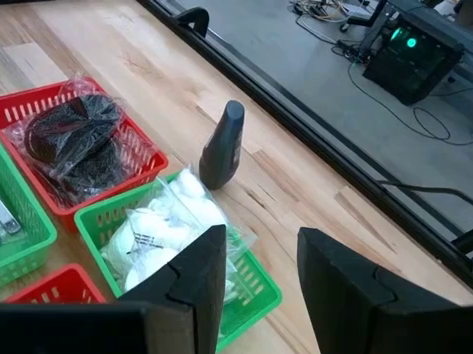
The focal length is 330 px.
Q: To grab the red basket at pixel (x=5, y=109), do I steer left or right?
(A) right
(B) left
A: (B) left
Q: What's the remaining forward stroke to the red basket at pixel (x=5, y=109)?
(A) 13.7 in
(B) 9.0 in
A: (B) 9.0 in
